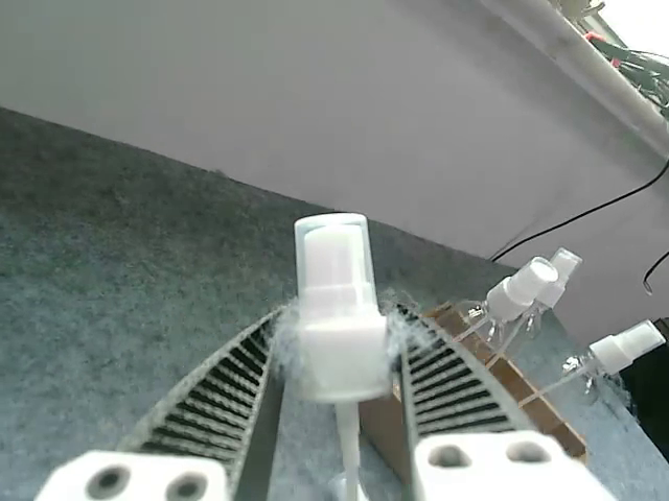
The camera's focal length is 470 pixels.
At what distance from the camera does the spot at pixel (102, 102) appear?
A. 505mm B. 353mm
B.

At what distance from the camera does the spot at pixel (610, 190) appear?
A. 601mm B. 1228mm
A.

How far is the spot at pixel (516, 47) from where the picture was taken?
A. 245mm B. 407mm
B.

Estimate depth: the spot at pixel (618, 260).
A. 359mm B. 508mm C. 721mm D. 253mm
C.

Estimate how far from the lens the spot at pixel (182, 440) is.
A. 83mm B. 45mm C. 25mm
A.

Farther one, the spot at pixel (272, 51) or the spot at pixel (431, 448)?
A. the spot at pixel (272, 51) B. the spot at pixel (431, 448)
A.

